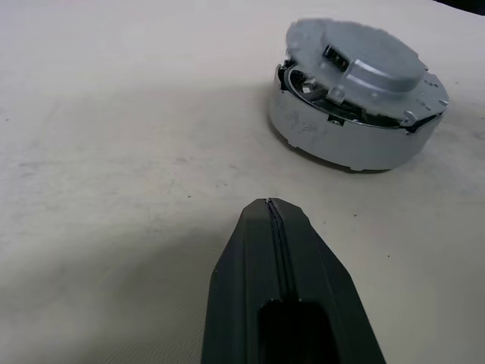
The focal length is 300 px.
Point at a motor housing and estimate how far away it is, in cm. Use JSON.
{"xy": [345, 136], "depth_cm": 13.7}
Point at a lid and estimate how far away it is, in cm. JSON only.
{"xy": [362, 60], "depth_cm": 13.2}
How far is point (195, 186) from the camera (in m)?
0.129
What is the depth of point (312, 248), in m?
0.067
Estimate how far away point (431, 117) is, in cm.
13.9
